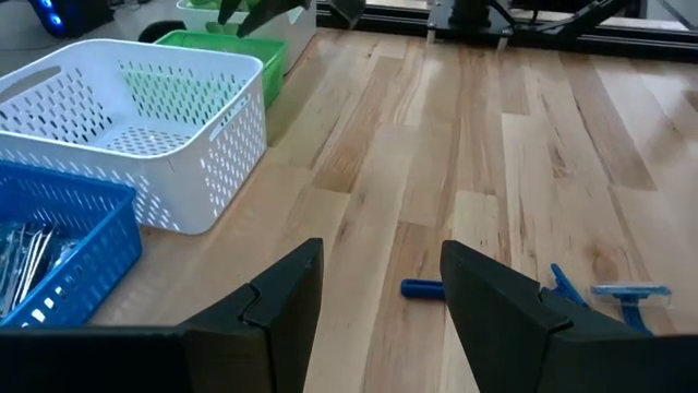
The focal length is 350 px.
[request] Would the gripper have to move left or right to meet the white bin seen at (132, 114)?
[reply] left
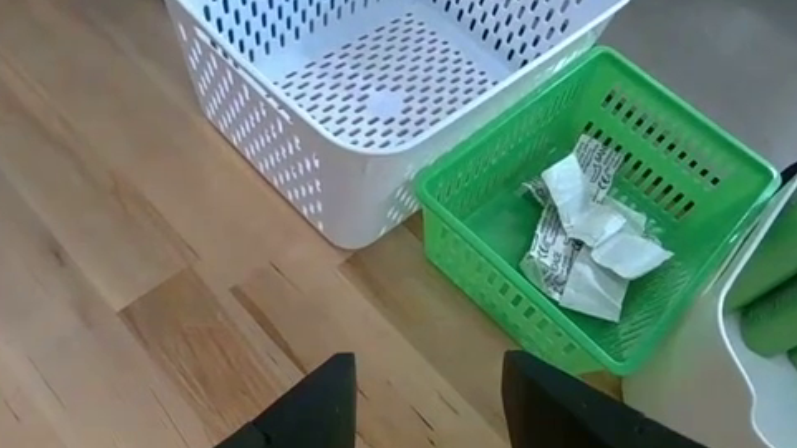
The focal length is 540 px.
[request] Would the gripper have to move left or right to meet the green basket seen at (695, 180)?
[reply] right
